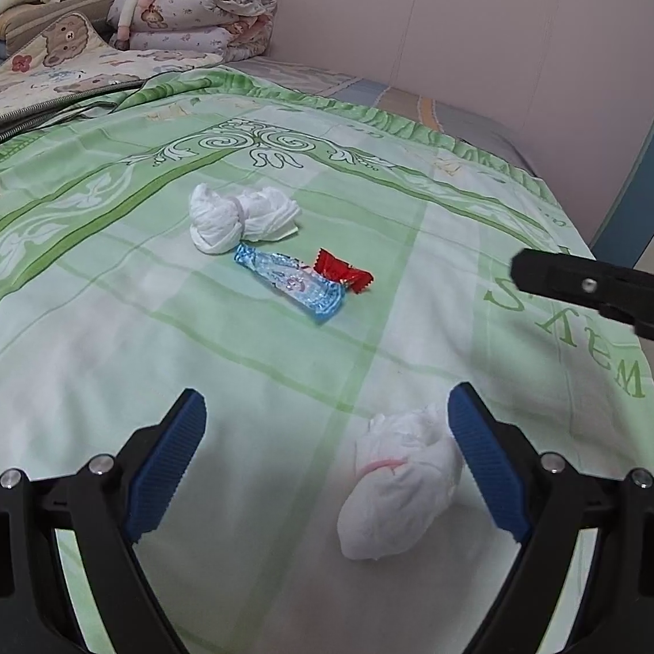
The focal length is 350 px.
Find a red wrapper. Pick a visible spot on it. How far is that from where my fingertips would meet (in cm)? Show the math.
Where the fingertips would meet: at (326, 389), depth ~ 13.1 cm
Red wrapper: at (327, 265), depth ~ 23.1 cm
Forward = object depth - fingertip depth = 23.1 - 13.1 = 10.0 cm
Right of the fingertips ~ 0.1 cm
Down from the fingertips ~ -5.6 cm
Straight-line distance = sqrt(forward**2 + right**2 + down**2) = sqrt(10.0**2 + 0.1**2 + (-5.6)**2) = 11.5 cm
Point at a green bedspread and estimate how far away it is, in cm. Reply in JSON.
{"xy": [42, 299], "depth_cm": 16.8}
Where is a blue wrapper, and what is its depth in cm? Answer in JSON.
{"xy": [318, 293], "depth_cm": 21.8}
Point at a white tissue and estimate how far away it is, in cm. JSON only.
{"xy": [394, 504], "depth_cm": 10.9}
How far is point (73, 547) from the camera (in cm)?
8.2
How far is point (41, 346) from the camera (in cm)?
14.5
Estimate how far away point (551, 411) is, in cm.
18.8
